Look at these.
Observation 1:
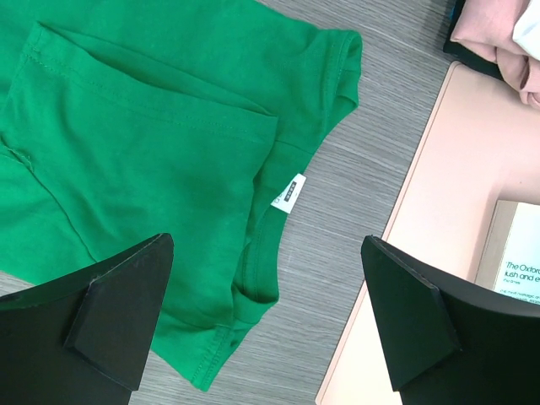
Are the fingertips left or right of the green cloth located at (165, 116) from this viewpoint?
right
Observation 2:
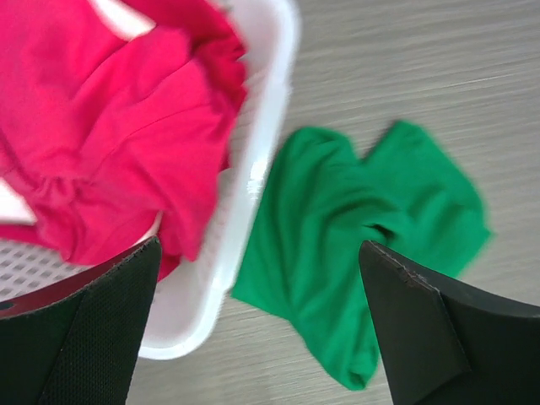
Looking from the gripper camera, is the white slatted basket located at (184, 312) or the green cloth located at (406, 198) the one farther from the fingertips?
the green cloth
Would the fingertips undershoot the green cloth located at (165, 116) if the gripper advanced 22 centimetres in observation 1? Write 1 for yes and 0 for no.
0
